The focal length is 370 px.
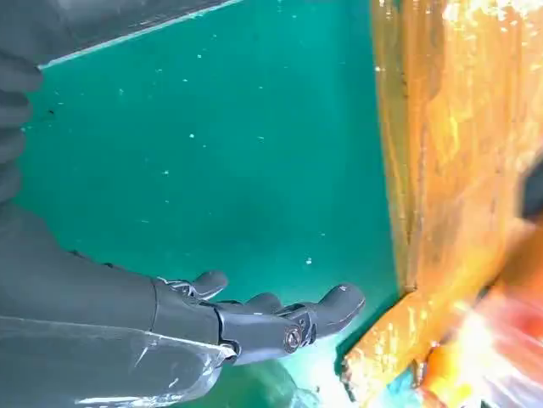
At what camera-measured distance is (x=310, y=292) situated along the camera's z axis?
0.33m

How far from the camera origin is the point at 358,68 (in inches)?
10.73

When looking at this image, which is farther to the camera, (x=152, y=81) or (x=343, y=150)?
(x=343, y=150)

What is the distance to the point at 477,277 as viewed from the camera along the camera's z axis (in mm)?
522

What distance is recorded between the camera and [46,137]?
0.567 ft

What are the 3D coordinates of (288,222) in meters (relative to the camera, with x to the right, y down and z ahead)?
(0.013, 0.014, 0.285)

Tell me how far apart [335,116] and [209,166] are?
4.22 inches

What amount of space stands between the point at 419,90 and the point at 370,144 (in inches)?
2.62

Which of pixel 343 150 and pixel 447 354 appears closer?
pixel 343 150

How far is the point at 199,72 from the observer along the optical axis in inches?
8.06

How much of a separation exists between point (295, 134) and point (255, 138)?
3.3cm

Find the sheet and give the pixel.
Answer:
[454,144]

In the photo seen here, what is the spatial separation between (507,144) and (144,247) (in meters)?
0.44

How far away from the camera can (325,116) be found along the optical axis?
10.61 inches

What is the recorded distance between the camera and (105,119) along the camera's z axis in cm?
18.5

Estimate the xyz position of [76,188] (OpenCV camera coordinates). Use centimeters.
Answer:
(-10.0, -0.8, 18.8)

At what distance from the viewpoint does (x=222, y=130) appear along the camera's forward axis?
0.23m

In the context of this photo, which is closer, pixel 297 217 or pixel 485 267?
pixel 297 217
